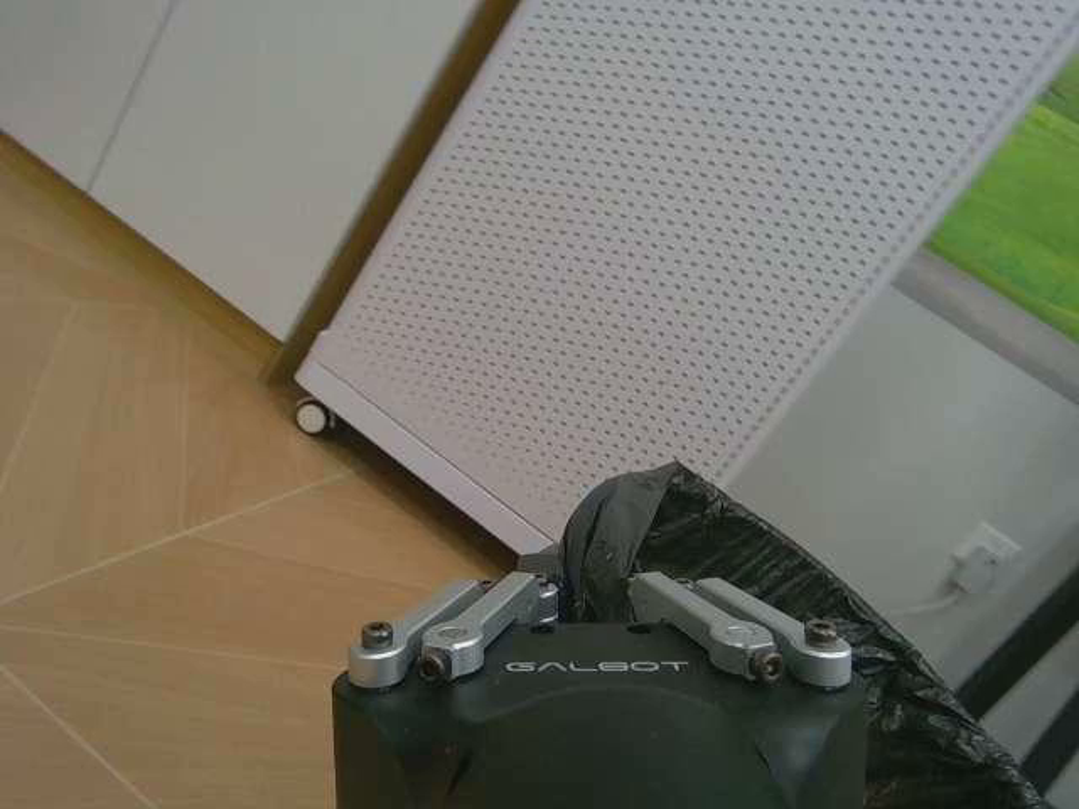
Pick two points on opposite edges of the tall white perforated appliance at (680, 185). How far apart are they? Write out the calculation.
Physical size ~ 54.1 cm
Endpoints: (499, 42), (852, 321)
Size in pixels = sqrt((852 - 499)**2 + (321 - 42)**2) = 450 px
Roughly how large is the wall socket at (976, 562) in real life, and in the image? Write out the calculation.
Physical size ~ 12.5 cm
Endpoints: (959, 585), (1001, 532)
Size in pixels = sqrt((1001 - 959)**2 + (585 - 532)**2) = 68 px
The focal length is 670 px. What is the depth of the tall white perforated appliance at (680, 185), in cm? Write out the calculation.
Distance from the camera = focal length * physical size / size in pixels = 670 * 54.1 / 450 = 80.5 cm
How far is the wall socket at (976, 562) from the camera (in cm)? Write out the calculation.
Distance from the camera = focal length * physical size / size in pixels = 670 * 12.5 / 68 = 123.2 cm
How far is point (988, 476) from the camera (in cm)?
121.2
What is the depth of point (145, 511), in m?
0.620
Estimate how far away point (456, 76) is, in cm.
88.0
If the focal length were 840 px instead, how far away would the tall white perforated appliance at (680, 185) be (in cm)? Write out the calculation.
Distance from the camera = focal length * physical size / size in pixels = 840 * 54.1 / 450 = 101.0 cm
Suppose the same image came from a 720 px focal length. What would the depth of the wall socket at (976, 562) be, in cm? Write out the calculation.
Distance from the camera = focal length * physical size / size in pixels = 720 * 12.5 / 68 = 132.4 cm
